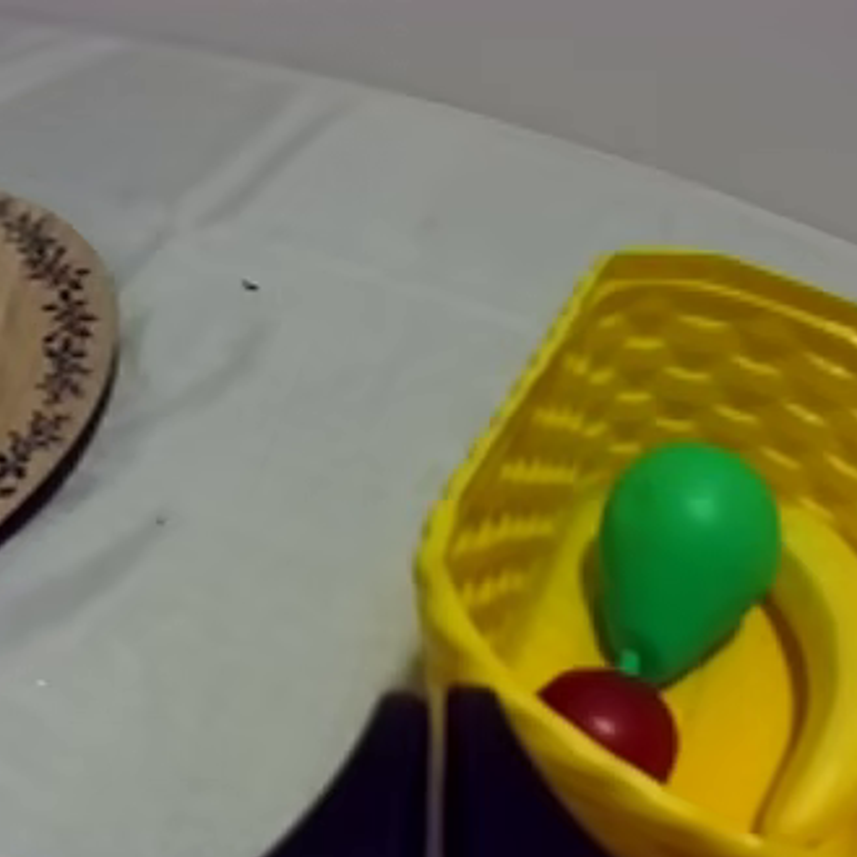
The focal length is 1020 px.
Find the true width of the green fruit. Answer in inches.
Around 2.3 inches, I'd say.
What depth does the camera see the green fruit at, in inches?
Depth: 12.3 inches.
